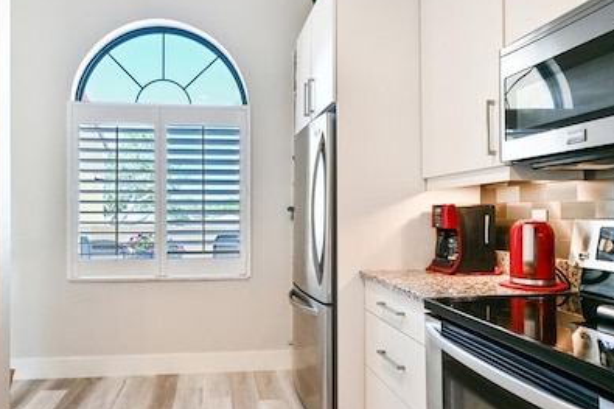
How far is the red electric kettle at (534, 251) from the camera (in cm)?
155.8
